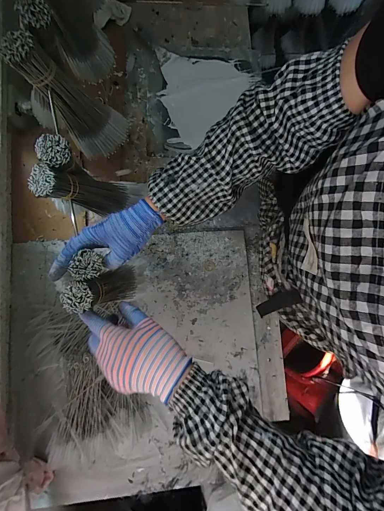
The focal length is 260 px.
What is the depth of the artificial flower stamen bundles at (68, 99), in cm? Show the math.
Edge pixels: (1, 41), (118, 147)
True span ≈ 26.7 cm
Span in pixels = √((118 − 1)² + (147 − 41)²) = 158 px
Depth = focal length × true span / span in pixels = 260 × 26.7 / 158 = 43.9 cm
